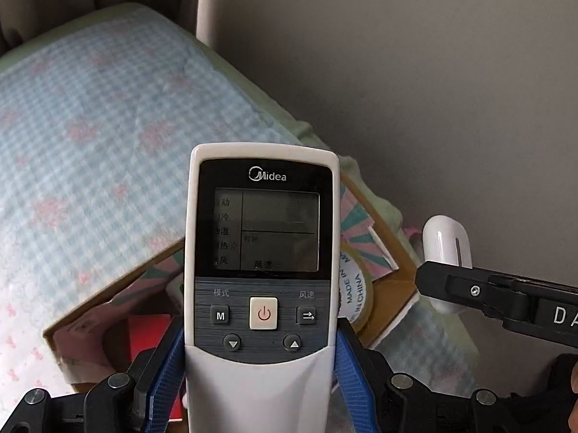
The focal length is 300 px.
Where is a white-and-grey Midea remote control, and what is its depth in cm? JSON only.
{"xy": [261, 319], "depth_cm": 10.4}
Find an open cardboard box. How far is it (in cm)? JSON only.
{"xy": [76, 344], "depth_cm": 21.9}
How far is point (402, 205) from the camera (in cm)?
57.8
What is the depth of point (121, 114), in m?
0.359
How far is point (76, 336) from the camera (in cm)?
22.3
